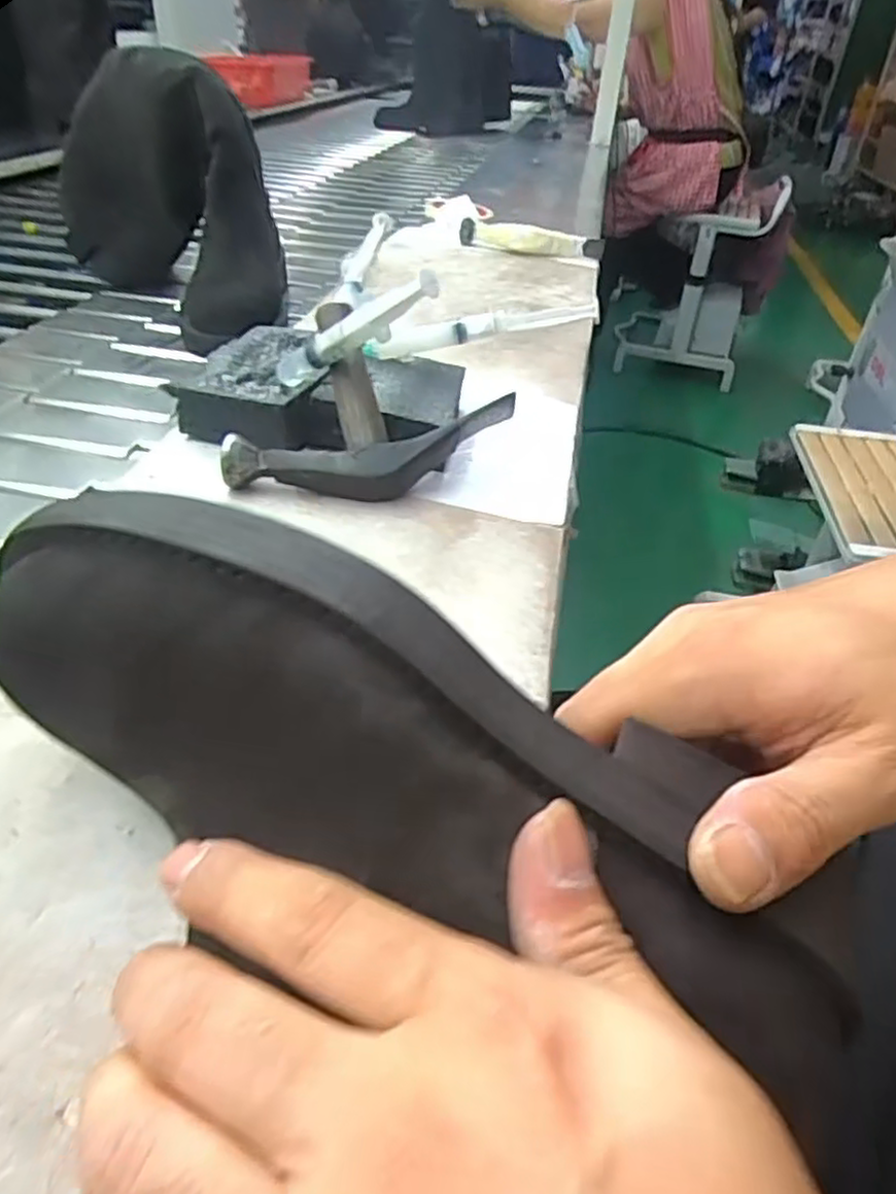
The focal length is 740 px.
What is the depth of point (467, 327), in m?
0.476
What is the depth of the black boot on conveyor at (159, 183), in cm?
75.6
